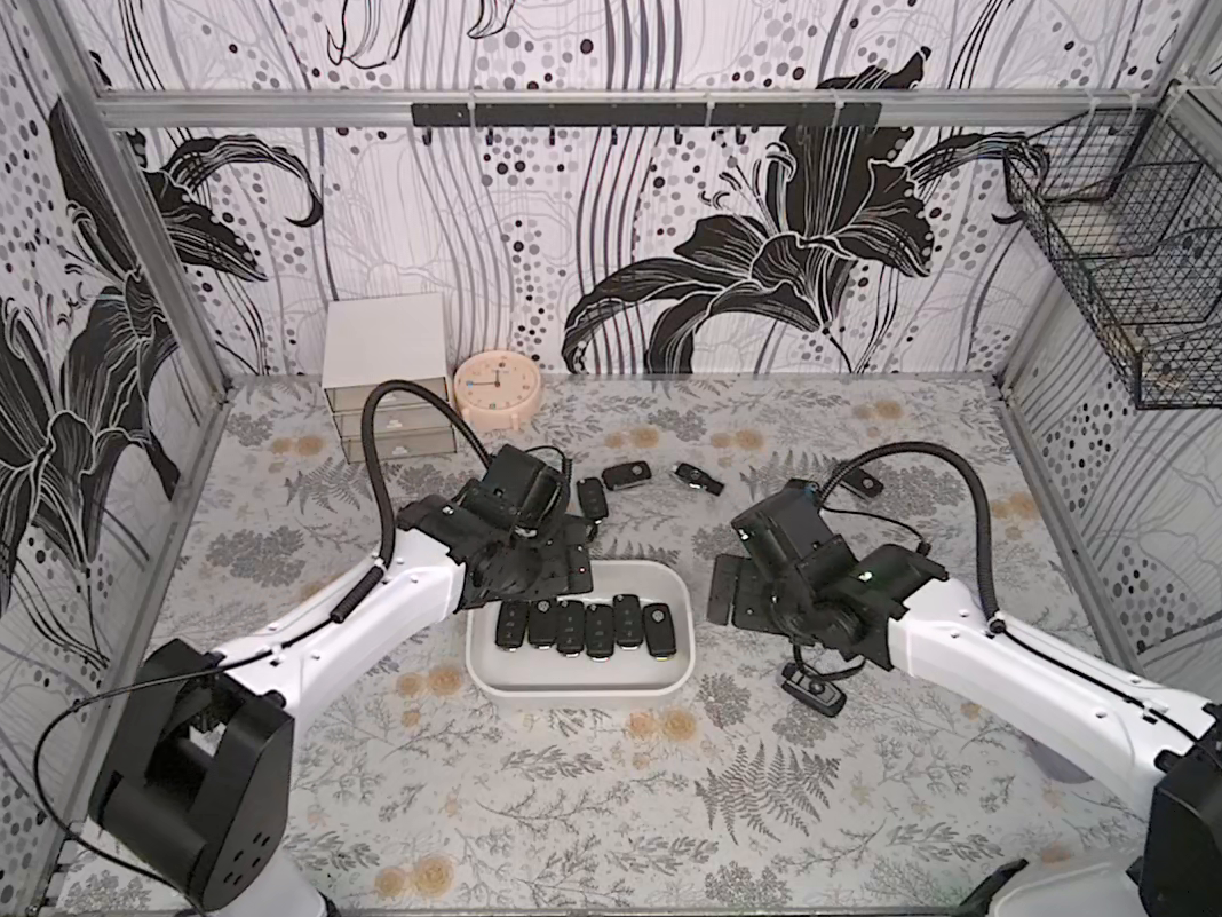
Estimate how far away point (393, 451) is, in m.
1.108
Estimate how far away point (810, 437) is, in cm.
117.0
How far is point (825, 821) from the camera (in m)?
0.842
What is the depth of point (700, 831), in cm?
83.5
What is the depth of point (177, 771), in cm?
48.0
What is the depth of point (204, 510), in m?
1.092
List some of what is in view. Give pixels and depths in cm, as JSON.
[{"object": "black silver mercedes key", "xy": [688, 471], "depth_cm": 111.0}]
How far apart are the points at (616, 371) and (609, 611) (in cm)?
42.9
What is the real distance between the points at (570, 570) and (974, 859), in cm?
48.4
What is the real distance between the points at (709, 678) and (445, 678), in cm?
29.7
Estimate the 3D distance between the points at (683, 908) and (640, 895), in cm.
4.4
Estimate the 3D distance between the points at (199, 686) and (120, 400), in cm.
68.0
